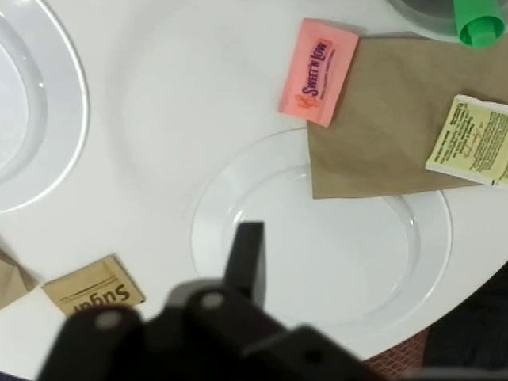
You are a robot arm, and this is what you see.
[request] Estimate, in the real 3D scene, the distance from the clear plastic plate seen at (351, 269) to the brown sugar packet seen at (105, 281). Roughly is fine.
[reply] 181 millimeters
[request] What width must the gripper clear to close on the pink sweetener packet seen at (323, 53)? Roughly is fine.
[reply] 33 millimeters
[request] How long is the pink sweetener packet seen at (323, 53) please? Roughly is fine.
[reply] 59 millimeters
